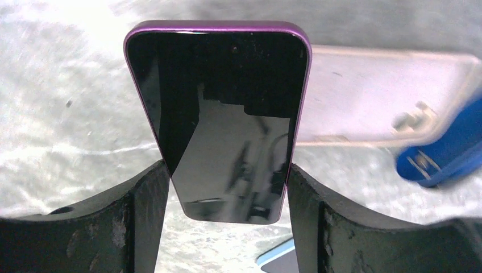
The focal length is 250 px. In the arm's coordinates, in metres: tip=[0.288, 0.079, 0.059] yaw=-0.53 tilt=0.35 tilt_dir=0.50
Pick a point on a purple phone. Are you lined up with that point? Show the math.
Purple phone: at (219, 120)
Going straight down, the gripper lands at: (230, 166)
Error right in the image ~ -0.007 m
Error up in the image ~ 0.042 m
Image right, in the arm's axes = (cos(yaw), sin(yaw)) = (cos(-0.53), sin(-0.53)) = (0.863, -0.506)
Image up, in the arm's axes = (-sin(yaw), cos(yaw)) = (0.506, 0.863)
Move = error right * image right + error up * image up = -0.007 * (0.863, -0.506) + 0.042 * (0.506, 0.863) = (0.015, 0.040) m
Target = tip + move = (0.288, 0.079) + (0.015, 0.040) = (0.303, 0.119) m
Length of the move = sqrt(0.015**2 + 0.040**2) = 0.043 m
Lined up (within 0.02 m)? 0.043 >= 0.02, so no
